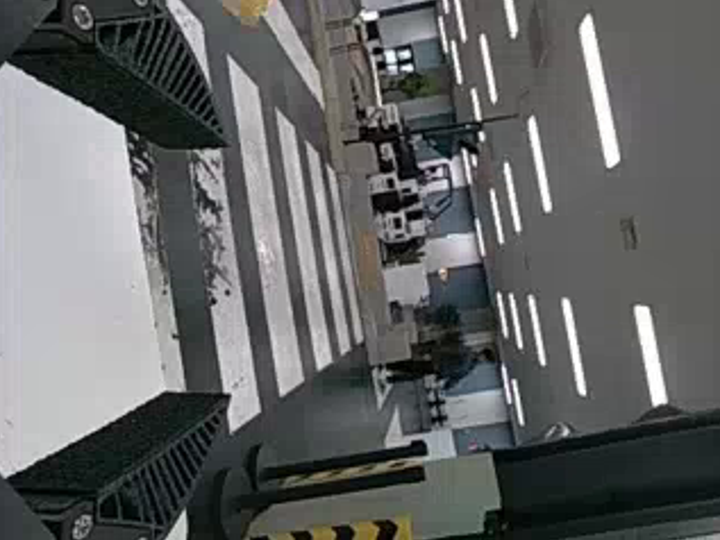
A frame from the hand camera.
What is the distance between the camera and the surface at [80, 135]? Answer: about 54.7 centimetres
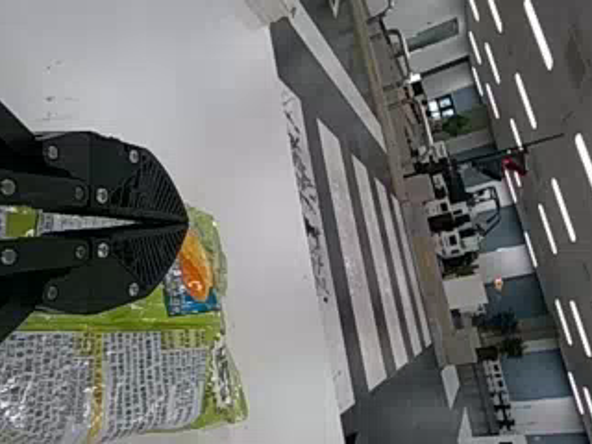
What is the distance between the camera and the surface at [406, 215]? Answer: about 667.9 centimetres
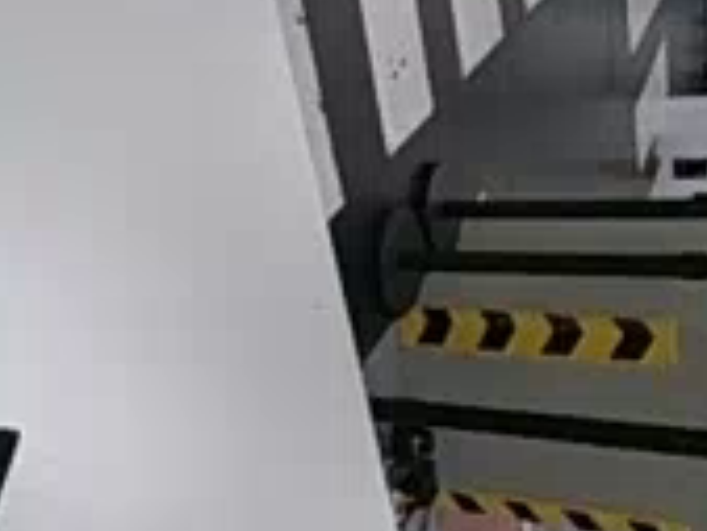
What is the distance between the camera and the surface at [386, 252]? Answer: about 260.7 centimetres
